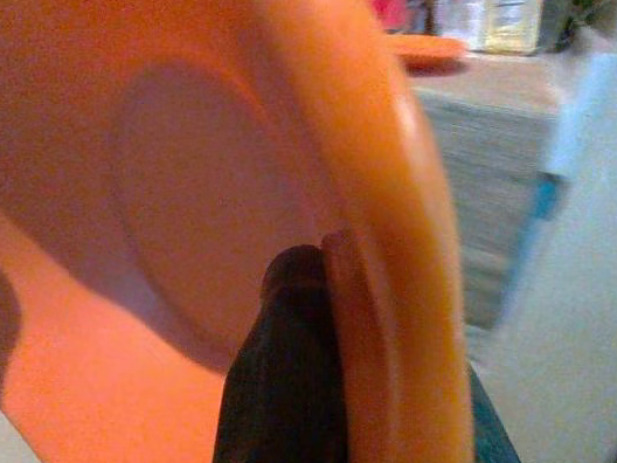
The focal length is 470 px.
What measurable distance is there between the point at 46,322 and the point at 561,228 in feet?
0.981

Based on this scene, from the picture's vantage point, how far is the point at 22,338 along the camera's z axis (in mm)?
178

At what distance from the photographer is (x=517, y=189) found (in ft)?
1.025

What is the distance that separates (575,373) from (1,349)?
0.359 meters

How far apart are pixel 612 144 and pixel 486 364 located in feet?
0.614

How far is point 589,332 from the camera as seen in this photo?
329 millimetres

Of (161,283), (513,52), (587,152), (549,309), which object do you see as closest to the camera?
(161,283)

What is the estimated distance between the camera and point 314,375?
6.2 centimetres

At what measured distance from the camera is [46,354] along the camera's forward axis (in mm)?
177

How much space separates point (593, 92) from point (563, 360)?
0.188m

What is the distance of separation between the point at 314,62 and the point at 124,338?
14.4 centimetres

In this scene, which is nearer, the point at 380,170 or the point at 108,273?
the point at 380,170

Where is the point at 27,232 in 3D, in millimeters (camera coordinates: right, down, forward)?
(-106, 0, 173)

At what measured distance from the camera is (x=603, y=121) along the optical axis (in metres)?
0.277

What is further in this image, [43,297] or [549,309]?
[549,309]

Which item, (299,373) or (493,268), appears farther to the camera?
(493,268)

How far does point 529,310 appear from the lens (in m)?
0.342

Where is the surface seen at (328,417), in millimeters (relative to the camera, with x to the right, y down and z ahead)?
(2, 24, 59)

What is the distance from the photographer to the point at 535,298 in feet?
1.104

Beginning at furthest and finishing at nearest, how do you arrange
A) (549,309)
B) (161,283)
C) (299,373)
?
(549,309)
(161,283)
(299,373)

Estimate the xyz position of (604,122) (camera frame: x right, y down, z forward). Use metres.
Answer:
(0.171, -0.063, 0.277)

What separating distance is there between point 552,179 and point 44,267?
28.7 cm

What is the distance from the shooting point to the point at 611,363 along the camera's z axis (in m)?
0.331
